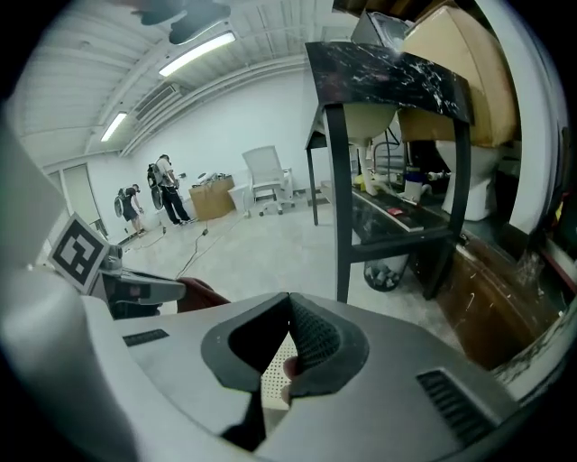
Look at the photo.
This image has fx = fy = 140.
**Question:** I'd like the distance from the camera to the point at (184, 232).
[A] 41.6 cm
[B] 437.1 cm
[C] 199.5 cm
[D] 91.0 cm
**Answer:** C

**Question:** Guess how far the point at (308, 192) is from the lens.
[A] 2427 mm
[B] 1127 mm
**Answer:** A

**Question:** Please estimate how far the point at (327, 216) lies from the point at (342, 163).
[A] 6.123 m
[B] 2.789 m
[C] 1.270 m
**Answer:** C

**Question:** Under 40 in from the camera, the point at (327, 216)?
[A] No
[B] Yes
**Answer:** A

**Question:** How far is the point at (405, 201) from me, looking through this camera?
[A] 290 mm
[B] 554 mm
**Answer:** B

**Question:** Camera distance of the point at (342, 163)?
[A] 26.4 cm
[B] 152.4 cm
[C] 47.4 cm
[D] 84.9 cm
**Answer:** A

